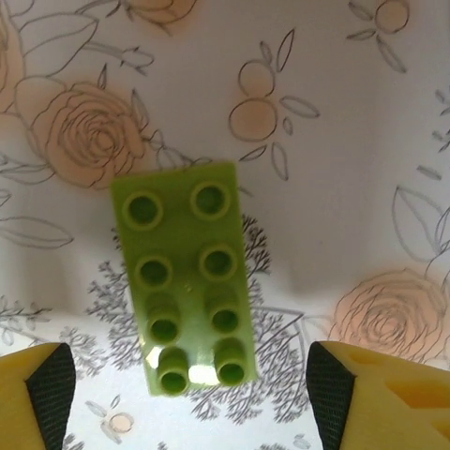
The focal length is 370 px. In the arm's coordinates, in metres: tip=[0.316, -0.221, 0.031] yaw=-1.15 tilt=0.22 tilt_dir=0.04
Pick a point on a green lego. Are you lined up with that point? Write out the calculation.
Green lego: at (178, 216)
Where the gripper would land: (188, 345)
Gap right in the picture ~ -0.002 m
Gap up in the picture ~ 0.036 m
Picture right, in the arm's axes = (cos(yaw), sin(yaw)) = (cos(-1.15), sin(-1.15)) = (0.408, -0.913)
Picture up, in the arm's axes = (-sin(yaw), cos(yaw)) = (0.913, 0.408)
Move = gap right * picture right + gap up * picture up = -0.002 * (0.408, -0.913) + 0.036 * (0.913, 0.408) = (0.032, 0.017) m
Goal = tip + move = (0.316, -0.221) + (0.032, 0.017) = (0.348, -0.204) m
Length of the move = sqrt(0.032**2 + 0.017**2) = 0.036 m
Lined up (within 0.02 m)? 0.036 >= 0.02, so no
